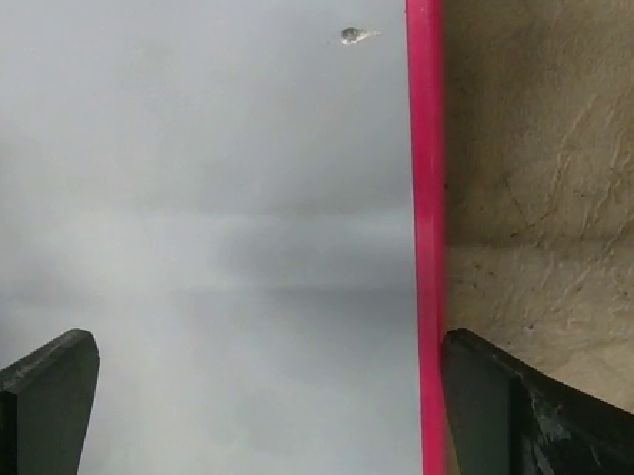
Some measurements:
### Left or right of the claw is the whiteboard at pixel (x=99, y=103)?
left

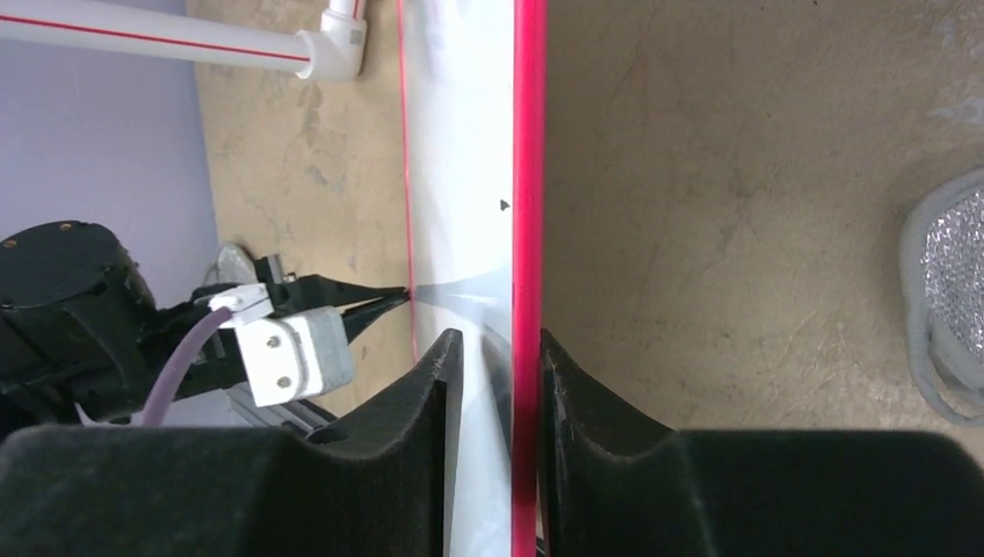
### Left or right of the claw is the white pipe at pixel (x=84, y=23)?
left

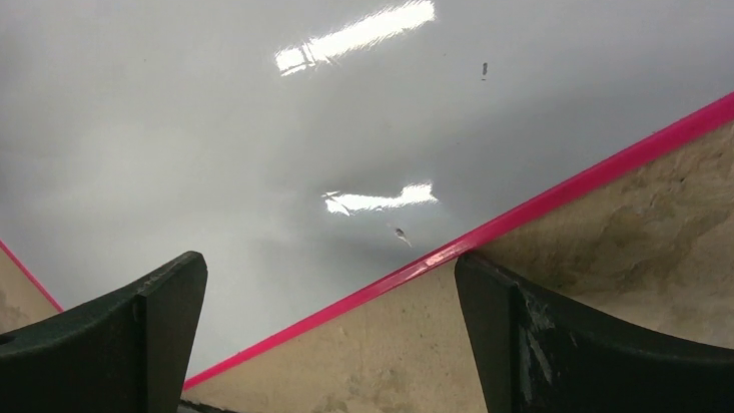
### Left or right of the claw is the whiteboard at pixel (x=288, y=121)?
left

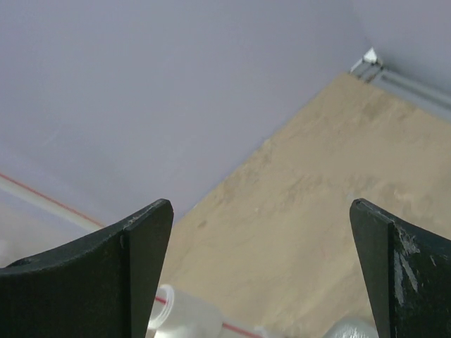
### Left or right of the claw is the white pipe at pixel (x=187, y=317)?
left

